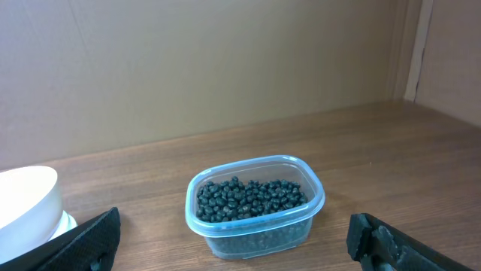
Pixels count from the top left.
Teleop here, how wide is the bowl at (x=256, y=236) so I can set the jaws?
15.3 cm.

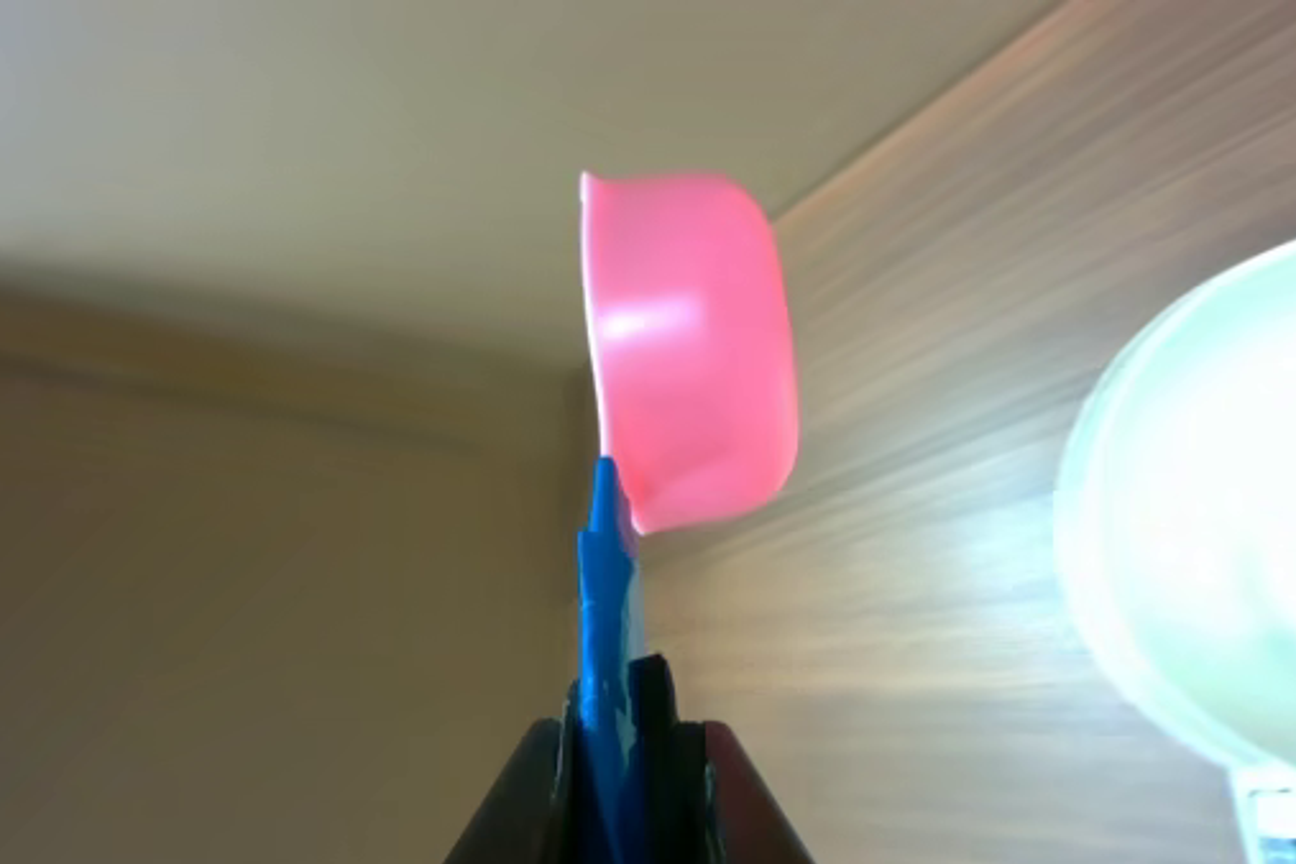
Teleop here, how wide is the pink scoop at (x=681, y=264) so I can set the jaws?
3.4 cm.

